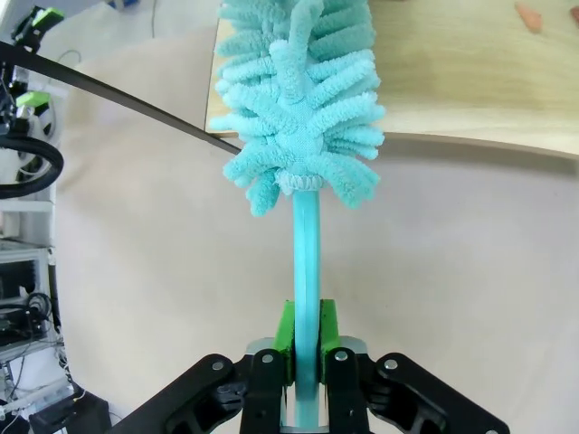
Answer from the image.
Operator: What depth does the camera see the spot at <554, 368> at? [cm]
Robot: about 27.9 centimeters
Operator: In this picture, how far from the camera is the spot at <424, 52>? [cm]
Robot: about 17.0 centimeters
Operator: If I'm looking through this camera, how far away is the spot at <11, 194>? [cm]
Robot: about 34.3 centimeters
Operator: Give the 3D distance separating the spot at <424, 52> and the spot at <320, 118>. [cm]
Robot: about 12.3 centimeters
Operator: how far is it the spot at <554, 368> to the spot at <467, 215>
[cm]
Robot: about 23.6 centimeters
